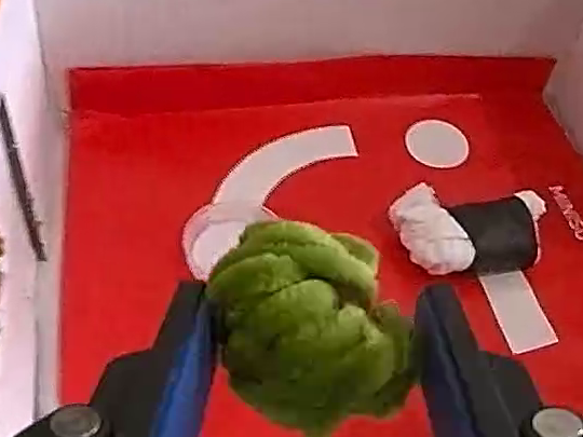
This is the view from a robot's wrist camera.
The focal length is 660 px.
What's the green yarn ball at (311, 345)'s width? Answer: About 29 mm across.
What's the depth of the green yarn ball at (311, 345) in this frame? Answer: It's 103 mm away.
